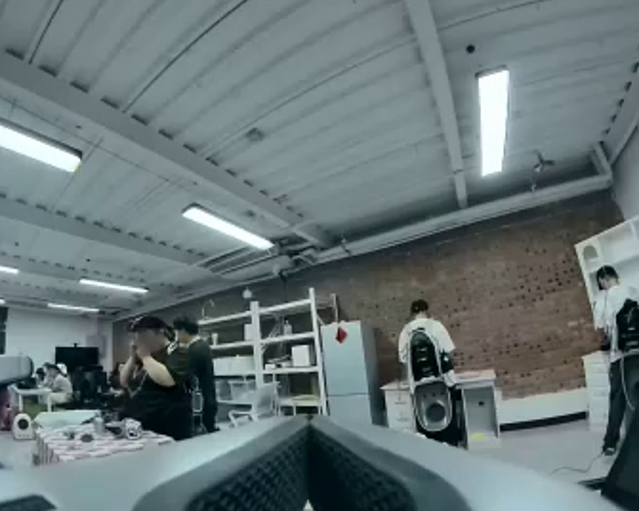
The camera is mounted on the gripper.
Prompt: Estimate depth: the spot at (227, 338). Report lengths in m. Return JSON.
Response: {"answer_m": 4.65}

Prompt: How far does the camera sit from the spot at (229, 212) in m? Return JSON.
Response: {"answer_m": 3.40}

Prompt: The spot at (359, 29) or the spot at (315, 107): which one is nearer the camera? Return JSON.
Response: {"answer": "spot at (359, 29)"}

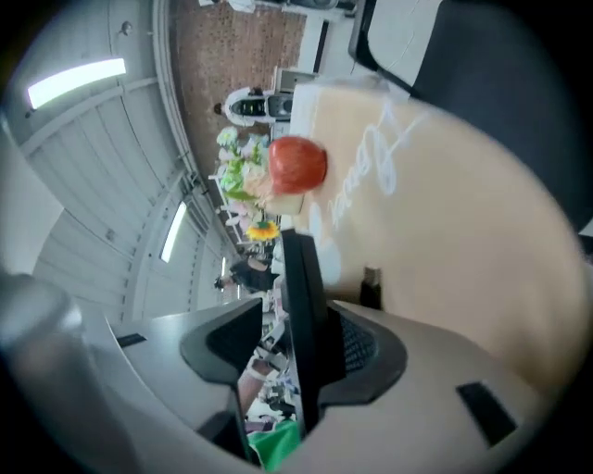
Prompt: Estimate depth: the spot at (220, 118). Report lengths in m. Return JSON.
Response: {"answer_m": 2.12}

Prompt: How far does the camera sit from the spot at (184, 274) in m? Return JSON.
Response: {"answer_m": 3.00}

